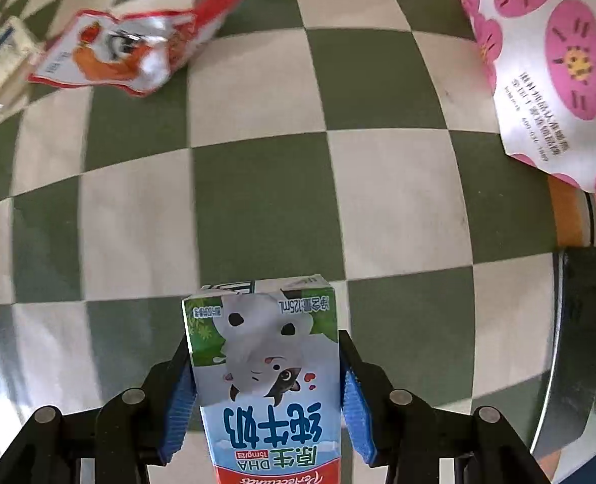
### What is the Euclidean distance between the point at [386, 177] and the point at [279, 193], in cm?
approx 6.8 centimeters

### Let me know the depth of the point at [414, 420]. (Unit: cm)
It's roughly 6.4 centimeters from the lens.

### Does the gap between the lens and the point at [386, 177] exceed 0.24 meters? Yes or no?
no

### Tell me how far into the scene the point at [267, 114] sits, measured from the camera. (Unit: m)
0.196 meters from the camera.

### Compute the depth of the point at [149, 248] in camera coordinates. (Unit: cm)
I'd say 18.3 centimeters.

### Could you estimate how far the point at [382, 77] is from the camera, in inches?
Close to 7.8 inches.

